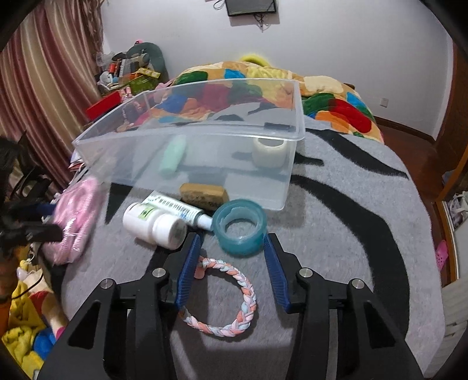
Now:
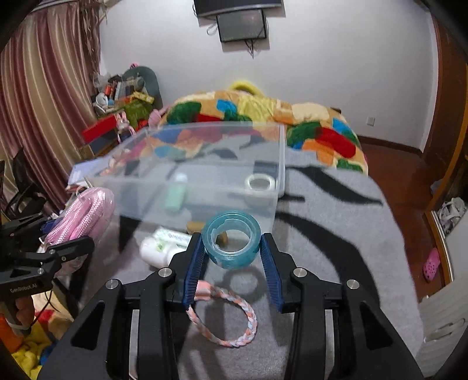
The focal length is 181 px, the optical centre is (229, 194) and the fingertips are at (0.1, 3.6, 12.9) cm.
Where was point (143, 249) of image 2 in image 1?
[126, 216]
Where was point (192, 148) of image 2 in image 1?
[198, 117]
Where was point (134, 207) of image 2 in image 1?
[127, 173]
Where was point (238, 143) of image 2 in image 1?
[246, 110]
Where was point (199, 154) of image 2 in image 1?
[205, 120]
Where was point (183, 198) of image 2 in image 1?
[181, 158]
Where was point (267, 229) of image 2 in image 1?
[280, 196]
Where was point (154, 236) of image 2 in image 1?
[142, 202]
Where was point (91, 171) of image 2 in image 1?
[86, 134]
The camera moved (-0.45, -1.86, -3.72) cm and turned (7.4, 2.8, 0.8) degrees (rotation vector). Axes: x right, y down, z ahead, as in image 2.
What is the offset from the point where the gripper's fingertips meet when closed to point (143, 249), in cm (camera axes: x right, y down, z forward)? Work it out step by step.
Same point in image 1: (126, 216)
Lens distortion: large, but it has little effect on this depth
Without the rotation = (126, 216) rotated by (-7.4, -2.8, -0.8) degrees = (112, 243)
Shift in x = 112 − 143 = -31 px
Pixels from centre = 112 − 229 = -117 px
Depth = (focal length × move right − pixels from centre × move ahead) ÷ shift = (181 × (-0.45) − (-117) × (-3.72)) ÷ (-31) = (-81.45 − 435.24) ÷ (-31) = -516.69 ÷ (-31) = 16.7 cm
Right of the camera ≈ -9.0 cm
Down from the camera ≈ 5.7 cm
Offset = (right, down, depth) − fingertips = (-9.0, 5.7, 16.7) − (0.1, 3.6, 12.9) = (-9.1, 2.1, 3.8) cm
Between the fingers? no
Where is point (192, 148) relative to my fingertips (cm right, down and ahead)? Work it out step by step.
Same point in image 1: (198, 117)
Lens distortion: too large to triangulate
Depth ≈ 31.1 cm
Right of the camera ≈ -6.6 cm
Down from the camera ≈ -8.2 cm
Offset = (right, down, depth) − fingertips = (-6.6, -8.2, 31.1) − (0.1, 3.6, 12.9) = (-6.7, -11.8, 18.2) cm
Between the fingers? no
